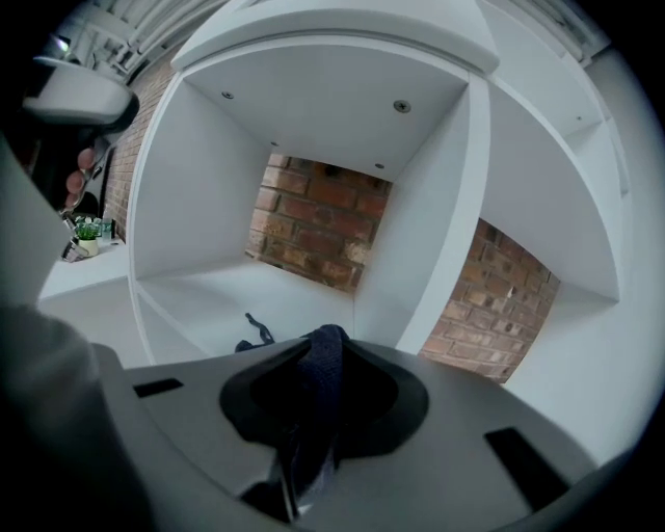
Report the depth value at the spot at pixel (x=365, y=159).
20.9 cm
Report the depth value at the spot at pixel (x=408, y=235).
11.0 cm
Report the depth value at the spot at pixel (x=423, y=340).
7.1 cm
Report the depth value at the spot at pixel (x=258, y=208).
38.7 cm
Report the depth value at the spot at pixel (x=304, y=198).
36.4 cm
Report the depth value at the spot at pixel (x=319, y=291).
27.5 cm
